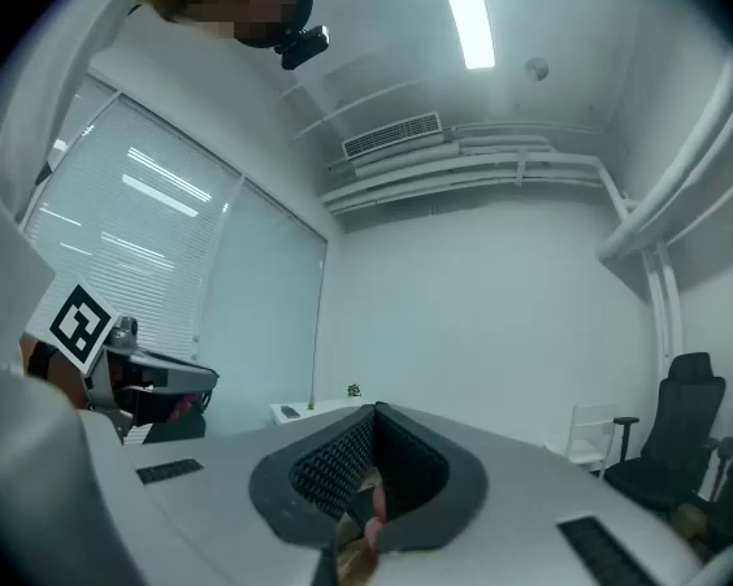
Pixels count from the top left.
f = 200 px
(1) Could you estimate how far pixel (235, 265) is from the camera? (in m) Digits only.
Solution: 1.281
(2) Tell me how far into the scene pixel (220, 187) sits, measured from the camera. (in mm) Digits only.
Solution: 1162
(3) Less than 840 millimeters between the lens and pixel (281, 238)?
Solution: no
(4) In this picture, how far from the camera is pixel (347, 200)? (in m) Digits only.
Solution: 2.112
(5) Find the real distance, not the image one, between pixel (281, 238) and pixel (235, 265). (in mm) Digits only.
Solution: 512
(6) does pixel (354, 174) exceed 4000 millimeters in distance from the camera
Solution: no
